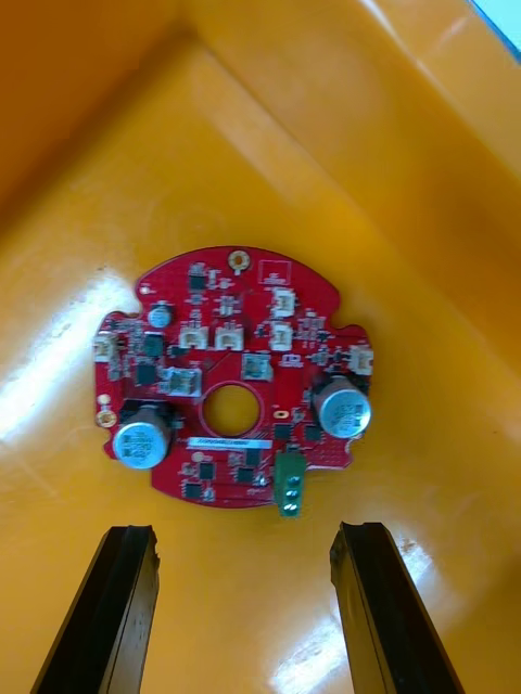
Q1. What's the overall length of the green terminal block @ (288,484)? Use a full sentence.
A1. Judging from the image, the green terminal block @ (288,484) is about 2.2 centimetres long.

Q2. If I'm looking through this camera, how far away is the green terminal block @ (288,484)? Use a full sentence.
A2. The z-distance from the camera to the green terminal block @ (288,484) is 13.6 centimetres.

